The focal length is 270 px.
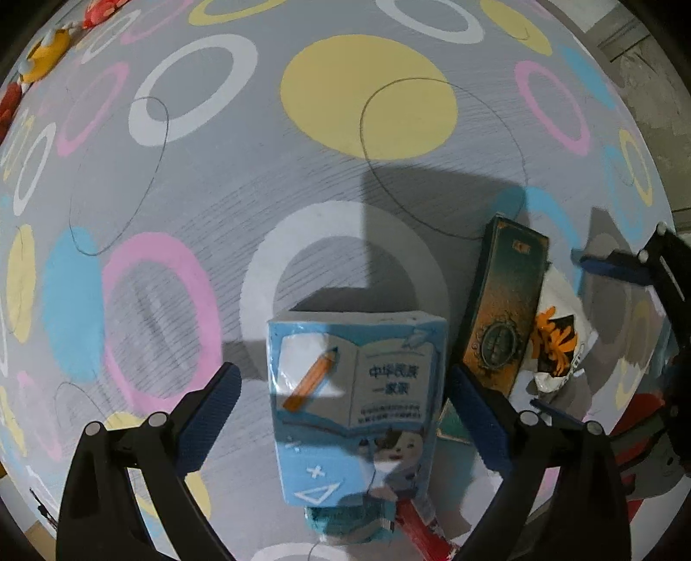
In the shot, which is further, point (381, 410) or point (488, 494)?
point (488, 494)

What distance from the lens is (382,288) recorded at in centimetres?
12.6

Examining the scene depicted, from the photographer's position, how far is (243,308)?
12.1 centimetres

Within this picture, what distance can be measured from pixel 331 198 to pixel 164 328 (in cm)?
11.1

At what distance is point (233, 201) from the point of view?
4.72 inches

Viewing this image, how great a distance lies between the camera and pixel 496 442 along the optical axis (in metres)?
0.063

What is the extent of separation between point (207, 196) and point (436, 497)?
0.751ft

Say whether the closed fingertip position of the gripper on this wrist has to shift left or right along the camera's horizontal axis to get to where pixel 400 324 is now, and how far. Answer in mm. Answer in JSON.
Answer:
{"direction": "right", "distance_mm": 19}

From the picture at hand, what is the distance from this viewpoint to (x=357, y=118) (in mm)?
123

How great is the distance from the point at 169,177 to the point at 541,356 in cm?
23.5

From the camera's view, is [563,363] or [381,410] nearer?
[381,410]

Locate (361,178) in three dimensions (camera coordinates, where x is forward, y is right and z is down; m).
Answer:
(0.124, 0.009, -0.055)

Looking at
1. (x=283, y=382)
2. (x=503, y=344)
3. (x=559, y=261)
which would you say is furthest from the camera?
(x=559, y=261)

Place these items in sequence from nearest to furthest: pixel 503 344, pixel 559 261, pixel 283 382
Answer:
pixel 283 382 < pixel 503 344 < pixel 559 261

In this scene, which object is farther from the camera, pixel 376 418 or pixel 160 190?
pixel 160 190

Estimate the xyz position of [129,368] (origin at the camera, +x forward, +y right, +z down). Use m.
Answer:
(0.115, -0.128, 0.047)

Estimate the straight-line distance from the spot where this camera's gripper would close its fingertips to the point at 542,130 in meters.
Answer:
0.218

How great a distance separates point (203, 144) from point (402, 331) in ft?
0.462

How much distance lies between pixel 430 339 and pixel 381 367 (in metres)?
0.019

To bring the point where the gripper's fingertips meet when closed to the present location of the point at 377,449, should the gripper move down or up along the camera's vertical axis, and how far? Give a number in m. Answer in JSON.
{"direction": "down", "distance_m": 0.024}

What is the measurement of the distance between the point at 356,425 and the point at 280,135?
13.9 cm

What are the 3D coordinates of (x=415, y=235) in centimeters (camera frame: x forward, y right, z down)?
(12.7, 3.6, -2.7)

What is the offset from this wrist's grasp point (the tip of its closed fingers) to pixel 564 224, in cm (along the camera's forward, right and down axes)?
(0.2, 15.4, -8.1)

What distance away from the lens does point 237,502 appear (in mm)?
120

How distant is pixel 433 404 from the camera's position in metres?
0.087

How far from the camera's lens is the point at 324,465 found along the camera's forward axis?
8.4 cm

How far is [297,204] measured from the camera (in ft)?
0.401
